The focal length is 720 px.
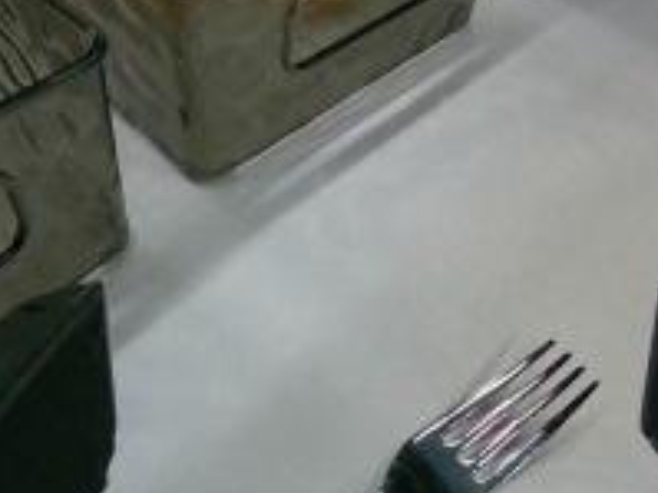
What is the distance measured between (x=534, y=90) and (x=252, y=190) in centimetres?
12.5

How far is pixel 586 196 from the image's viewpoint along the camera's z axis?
0.26 meters

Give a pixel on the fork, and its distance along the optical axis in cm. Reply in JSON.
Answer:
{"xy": [451, 461], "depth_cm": 19.3}

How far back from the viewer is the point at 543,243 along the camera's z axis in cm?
24.4

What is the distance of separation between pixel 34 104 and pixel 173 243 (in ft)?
0.26

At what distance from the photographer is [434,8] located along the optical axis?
0.28 metres

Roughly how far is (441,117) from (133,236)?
0.12 metres

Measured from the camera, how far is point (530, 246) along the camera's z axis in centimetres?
24.3

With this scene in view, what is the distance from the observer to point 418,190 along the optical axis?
253 millimetres

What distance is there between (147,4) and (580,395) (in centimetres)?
16.1

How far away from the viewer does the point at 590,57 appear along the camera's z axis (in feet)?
1.01

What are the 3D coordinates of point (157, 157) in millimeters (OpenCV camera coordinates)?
(-59, -31, 249)

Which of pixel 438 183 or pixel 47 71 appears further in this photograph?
pixel 438 183

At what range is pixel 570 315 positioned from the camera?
22.8cm

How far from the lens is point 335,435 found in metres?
0.20

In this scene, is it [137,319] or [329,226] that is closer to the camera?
[137,319]

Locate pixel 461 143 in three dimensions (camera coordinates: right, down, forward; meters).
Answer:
(0.049, -0.038, 0.268)

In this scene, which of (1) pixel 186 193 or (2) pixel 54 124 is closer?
(2) pixel 54 124
